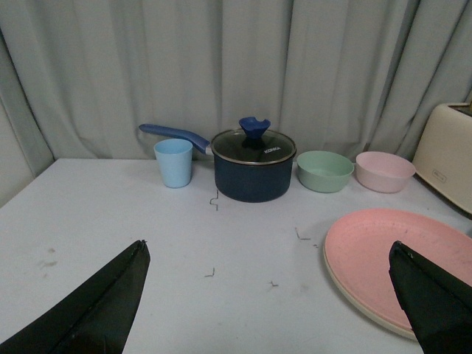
Query: Distance, please: fingertips to the pink plate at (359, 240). (in centimeters)
Result: The pink plate is 41.7 centimeters away.
